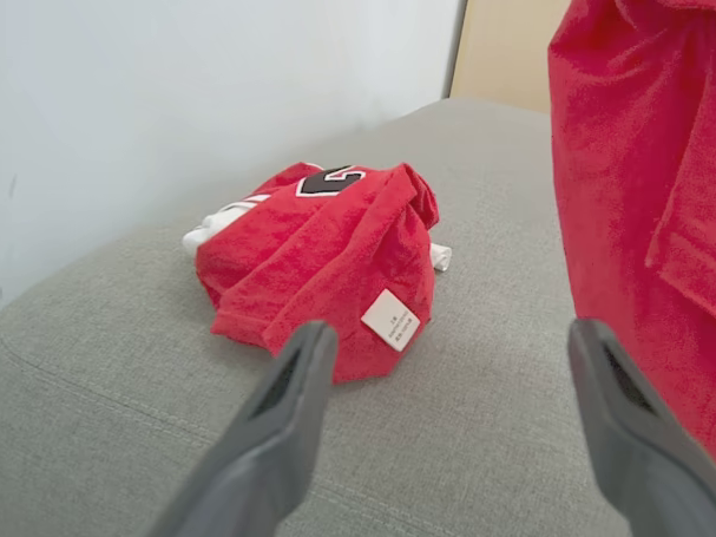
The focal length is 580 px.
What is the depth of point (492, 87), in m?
1.397
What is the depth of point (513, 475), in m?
0.325
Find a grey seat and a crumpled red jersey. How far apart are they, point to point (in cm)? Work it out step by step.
Grey seat: pixel (413, 515), depth: about 30.9 cm
Crumpled red jersey: pixel (324, 248), depth: about 35.8 cm
Offset across the image: about 15.8 cm
Depth offset = 35.8 - 30.9 = 4.9 cm
Total distance = sqrt(offset across the image^2 + depth offset^2) = sqrt(15.8^2 + 4.9^2) = 16.5 cm
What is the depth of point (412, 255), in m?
0.362
